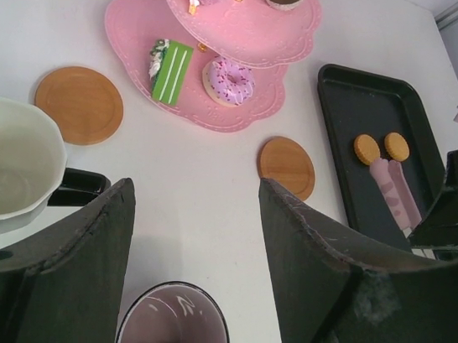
Q: What gripper opening do I need for the green striped pastry at (170, 53) in cm?
A: Approximately 3.9 cm.
Q: The length of the green striped pastry at (170, 53) is what in cm?
A: Approximately 6.9 cm.
Q: The green striped pastry at (170, 53) and the brown coaster at (79, 99): distance in cm?
A: Approximately 11.2 cm.
